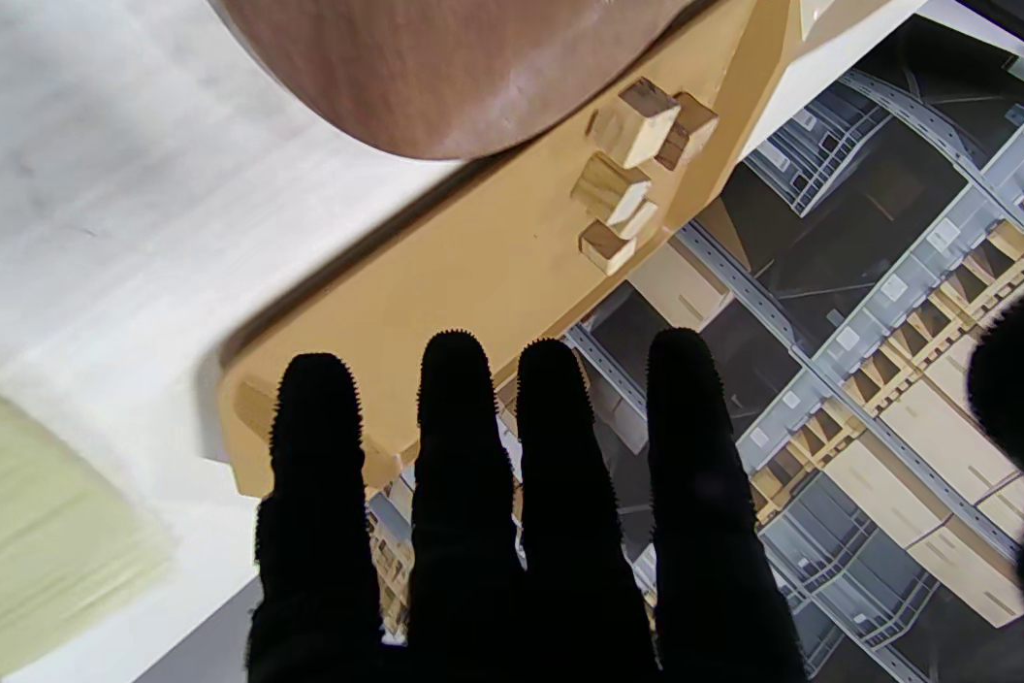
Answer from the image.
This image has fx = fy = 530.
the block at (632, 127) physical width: 4 cm.
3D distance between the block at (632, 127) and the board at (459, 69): 11 cm.
